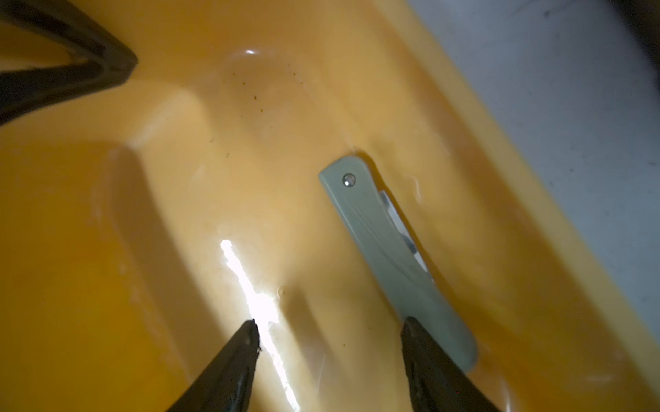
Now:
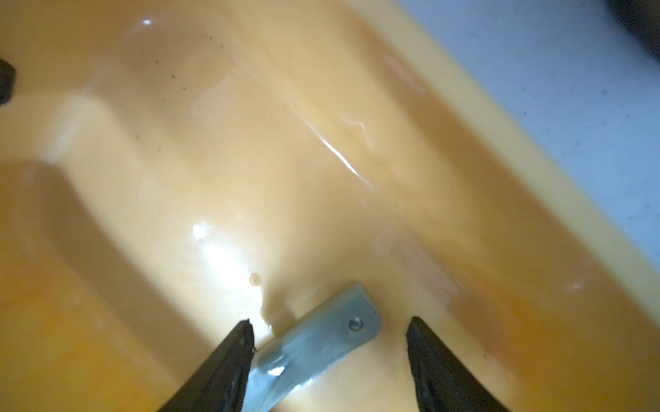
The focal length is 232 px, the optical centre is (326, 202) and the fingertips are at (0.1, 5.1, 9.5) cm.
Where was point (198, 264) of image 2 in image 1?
[233, 261]
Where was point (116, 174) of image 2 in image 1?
[183, 168]
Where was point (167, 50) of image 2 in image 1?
[257, 76]
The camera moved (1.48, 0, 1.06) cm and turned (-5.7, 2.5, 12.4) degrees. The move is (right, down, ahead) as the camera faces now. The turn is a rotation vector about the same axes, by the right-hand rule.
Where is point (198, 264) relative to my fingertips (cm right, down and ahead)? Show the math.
In image 1: (233, 261)
Lens distortion: small
With the camera's turn undone = (233, 261) rotated by (5.7, -2.5, -12.4) degrees = (236, 257)
Disparity in x = 236 − 198 = 38 px
Pixels from centre = 236 − 326 = -90 px
Depth = (focal length × move right − pixels from centre × move ahead) / disparity = (232 × 1.48 − (-90) × 1.06) / 38 = (343.36 − (-95.4)) / 38 = 438.76 / 38 = 11.5 cm
Right of the camera ≈ -6.4 cm
Down from the camera ≈ 2.9 cm
From the fingertips = (right, down, depth) − fingertips = (-6.4, 2.9, 11.5) − (0.1, 5.1, 9.5) = (-6.5, -2.2, 2.0) cm
Between the fingers? no
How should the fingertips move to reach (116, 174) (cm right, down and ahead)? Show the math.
In image 1: (183, 168)
Lens distortion: small
With the camera's turn undone = (183, 168) rotated by (5.7, -2.5, -12.4) degrees = (160, 177)
Disparity in x = 160 − 116 = 44 px
Pixels from centre = 160 − 326 = -166 px
Depth = (focal length × move right − pixels from centre × move ahead) / disparity = (232 × 1.48 − (-166) × 1.06) / 44 = (343.36 − (-175.96)) / 44 = 519.32 / 44 = 11.8 cm
Right of the camera = (x − centre x) × depth / focal length = (116 − 326) × 11.8 / 232 = -10.7 cm
Down from the camera = (y − centre y) × depth / focal length = (174 − 202) × 11.8 / 232 = -1.4 cm
From the fingertips = (right, down, depth) − fingertips = (-10.7, -1.4, 11.8) − (0.1, 5.1, 9.5) = (-10.8, -6.5, 2.3) cm
Between the fingers? no
